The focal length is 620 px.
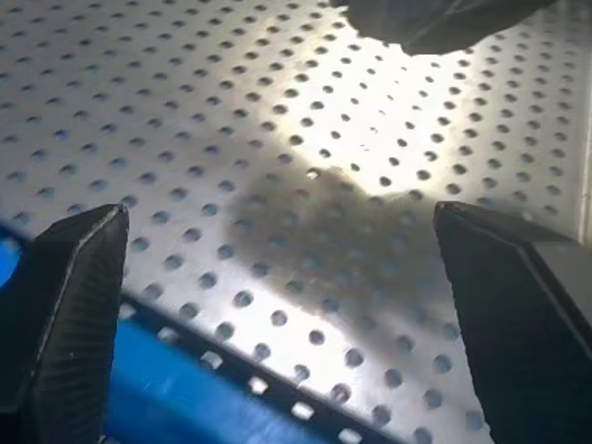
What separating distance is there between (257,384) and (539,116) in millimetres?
234

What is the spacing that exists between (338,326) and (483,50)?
0.225 meters

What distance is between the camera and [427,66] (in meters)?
0.359

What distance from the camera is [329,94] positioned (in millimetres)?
323

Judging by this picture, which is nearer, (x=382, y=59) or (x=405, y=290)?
(x=405, y=290)

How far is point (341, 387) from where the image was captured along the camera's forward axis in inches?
8.79

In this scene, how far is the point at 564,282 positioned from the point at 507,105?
29.7cm

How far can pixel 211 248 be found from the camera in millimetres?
245

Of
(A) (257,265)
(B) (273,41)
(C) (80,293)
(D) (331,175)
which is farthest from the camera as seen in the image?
(B) (273,41)

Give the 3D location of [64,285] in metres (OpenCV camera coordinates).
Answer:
(-0.028, 0.008, 0.073)

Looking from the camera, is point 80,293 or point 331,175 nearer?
point 80,293

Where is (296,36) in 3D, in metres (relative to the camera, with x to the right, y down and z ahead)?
(0.000, -0.107, 0.348)

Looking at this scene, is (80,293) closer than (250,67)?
Yes

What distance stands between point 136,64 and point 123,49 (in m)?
0.013

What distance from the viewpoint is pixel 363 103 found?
32.5cm

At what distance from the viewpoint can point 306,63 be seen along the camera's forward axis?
33.5 cm

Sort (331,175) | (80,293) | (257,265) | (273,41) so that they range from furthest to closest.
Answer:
(273,41) → (331,175) → (257,265) → (80,293)

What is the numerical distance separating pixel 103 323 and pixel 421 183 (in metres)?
0.231

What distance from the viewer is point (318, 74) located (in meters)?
0.332

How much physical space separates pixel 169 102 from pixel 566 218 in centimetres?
19.8

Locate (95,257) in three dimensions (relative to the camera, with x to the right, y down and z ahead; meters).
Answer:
(-0.029, 0.005, 0.085)

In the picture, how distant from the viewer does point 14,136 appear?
0.846ft

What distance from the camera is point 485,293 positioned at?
0.092 meters
